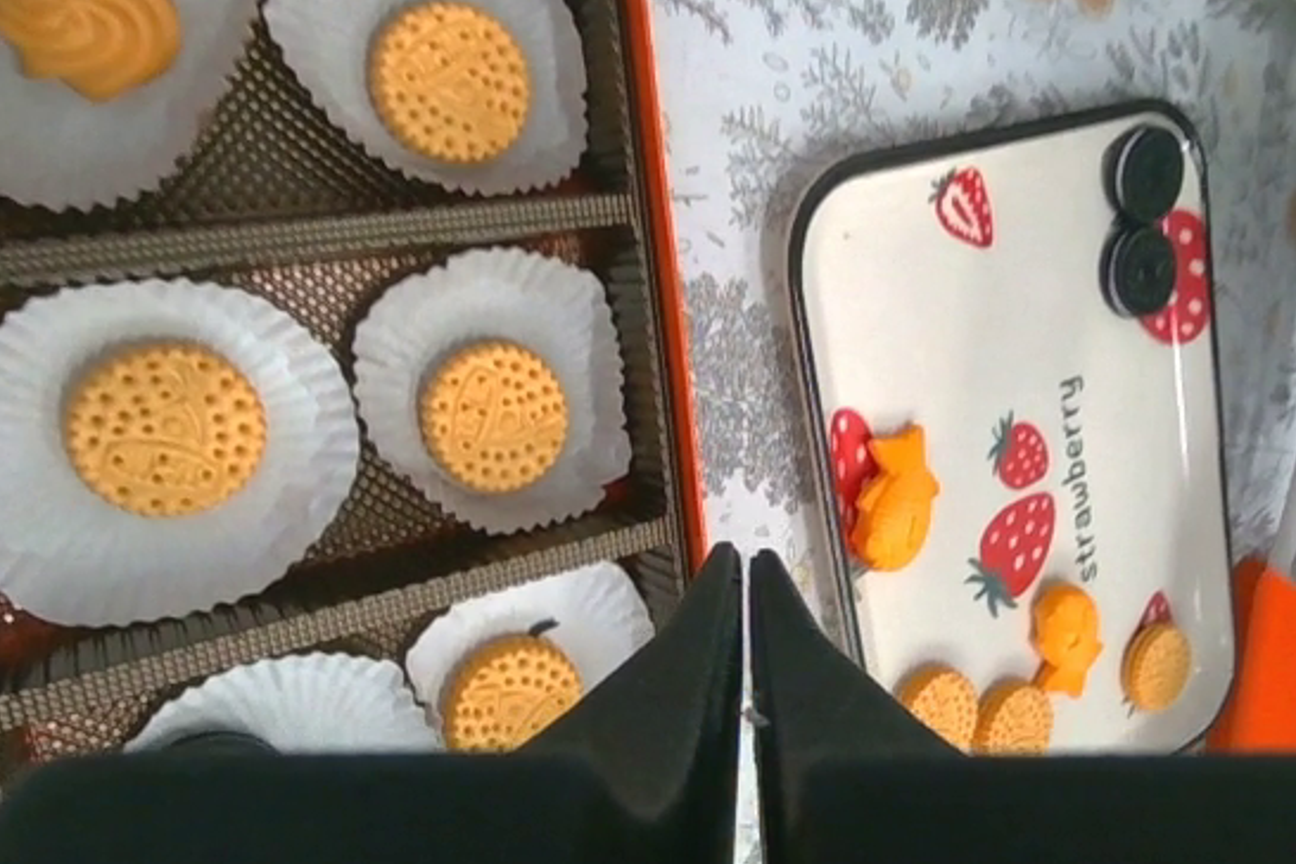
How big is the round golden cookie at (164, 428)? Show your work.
Physical span ~ 4.7 cm
Edges: (164, 345), (164, 516)
Span in the image = 516 - 345 = 171 px
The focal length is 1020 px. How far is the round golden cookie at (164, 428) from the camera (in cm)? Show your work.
Distance from the camera = focal length * physical span / span in the image = 1020 * 4.7 / 171 = 28.0 cm
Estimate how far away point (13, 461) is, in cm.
25.7
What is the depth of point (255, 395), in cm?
28.7
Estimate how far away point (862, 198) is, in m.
0.414
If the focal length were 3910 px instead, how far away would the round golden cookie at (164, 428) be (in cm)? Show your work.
Distance from the camera = focal length * physical span / span in the image = 3910 * 4.7 / 171 = 107.5 cm
